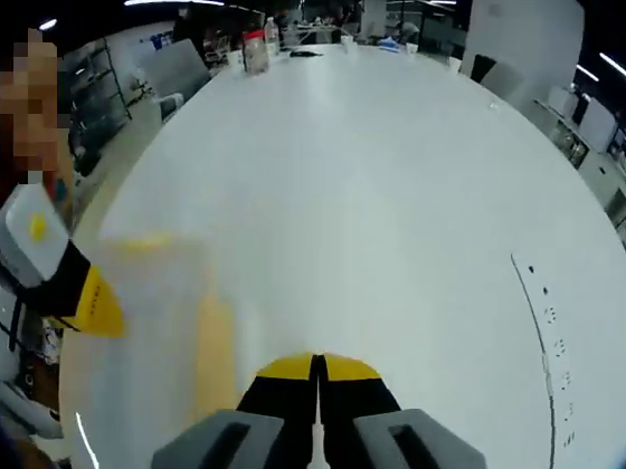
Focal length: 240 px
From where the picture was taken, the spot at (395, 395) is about 13.4 cm away.
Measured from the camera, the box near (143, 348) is 15.5 cm away.
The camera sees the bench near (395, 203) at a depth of 24.8 cm.
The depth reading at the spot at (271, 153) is 31.8 cm.
